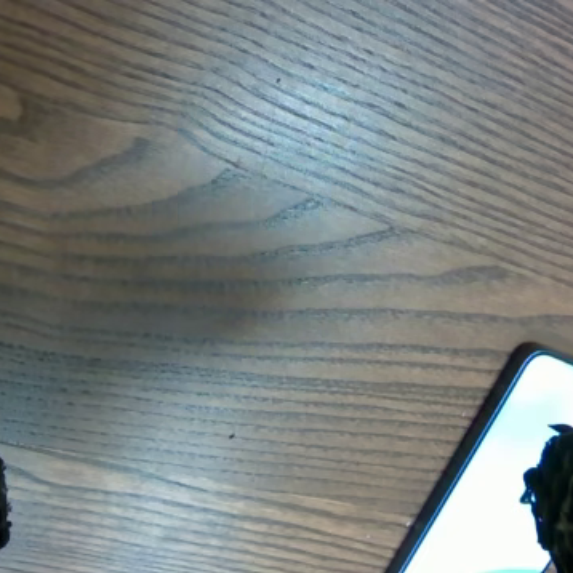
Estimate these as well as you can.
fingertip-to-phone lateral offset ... right 101 mm
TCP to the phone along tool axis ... 95 mm
